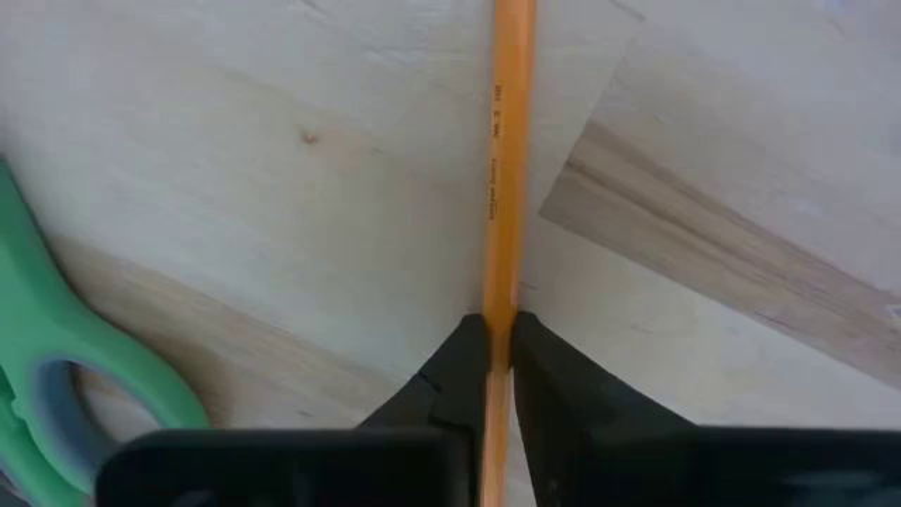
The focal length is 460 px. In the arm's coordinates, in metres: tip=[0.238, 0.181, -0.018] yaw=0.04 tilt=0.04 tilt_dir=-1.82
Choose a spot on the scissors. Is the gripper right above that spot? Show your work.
Scissors: pixel (58, 337)
Where the gripper would land: (494, 333)
Offset right in the picture: about -0.094 m
Offset up in the picture: about 0.006 m
Picture right, in the arm's axes = (cos(yaw), sin(yaw)) = (cos(0.04), sin(0.04)) = (0.999, 0.040)
Picture up, in the arm's axes = (-sin(yaw), cos(yaw)) = (-0.040, 0.999)
Move = offset right * picture right + offset up * picture up = -0.094 * (0.999, 0.040) + 0.006 * (-0.040, 0.999) = (-0.094, 0.002) m
Goal = tip + move = (0.238, 0.181) + (-0.094, 0.002) = (0.144, 0.183) m
Length of the move = sqrt((-0.094)^2 + 0.002^2) = 0.094 m
Lined up (within 0.02 m)? 0.094 >= 0.02, so no
